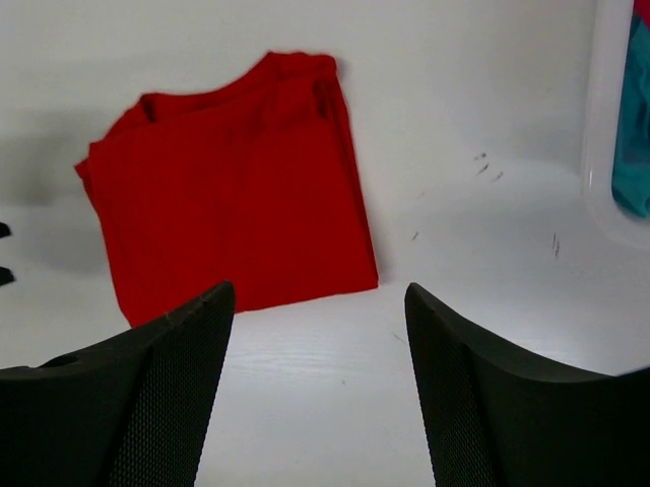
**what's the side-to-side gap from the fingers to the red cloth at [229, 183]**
Estimate: 8.9 cm to the left.

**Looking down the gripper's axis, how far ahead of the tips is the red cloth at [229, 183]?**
About 18.6 cm, forward only.

